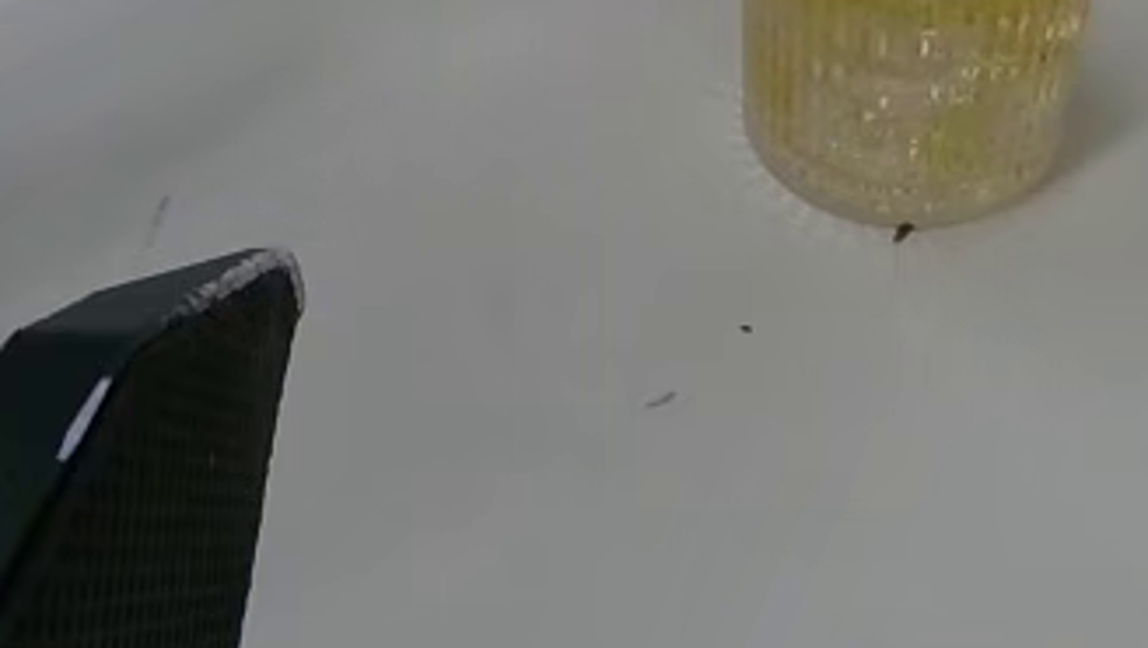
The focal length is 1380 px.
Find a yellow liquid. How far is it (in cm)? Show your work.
Location: (911, 8)
Edges: (747, 28), (1083, 28)
Apparent size = 1083 - 747 = 336 px
Real size ≈ 6.4 cm
Distance = focal length * real size / apparent size = 1380 * 6.4 / 336 = 26.3 cm
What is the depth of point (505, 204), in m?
0.279
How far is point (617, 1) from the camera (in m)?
0.322
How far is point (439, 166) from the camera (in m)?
0.288
